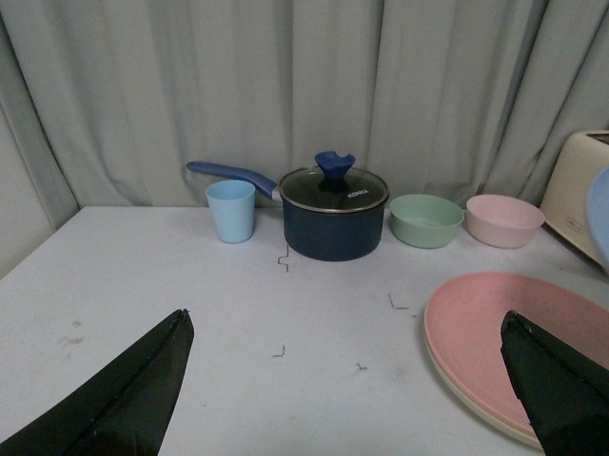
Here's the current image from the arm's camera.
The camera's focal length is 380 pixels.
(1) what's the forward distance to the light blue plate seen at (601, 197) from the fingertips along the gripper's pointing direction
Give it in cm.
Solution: 24.4 cm
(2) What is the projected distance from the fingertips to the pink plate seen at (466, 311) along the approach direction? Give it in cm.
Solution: 27.0 cm
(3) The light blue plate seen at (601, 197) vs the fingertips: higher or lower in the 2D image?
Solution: higher
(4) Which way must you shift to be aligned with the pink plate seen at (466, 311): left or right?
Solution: right
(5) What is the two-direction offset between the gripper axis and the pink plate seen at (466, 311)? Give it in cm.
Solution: right: 18.8 cm, then down: 24.0 cm
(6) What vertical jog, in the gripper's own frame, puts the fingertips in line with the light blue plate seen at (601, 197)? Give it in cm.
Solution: down: 7.7 cm
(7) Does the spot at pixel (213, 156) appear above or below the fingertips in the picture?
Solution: above
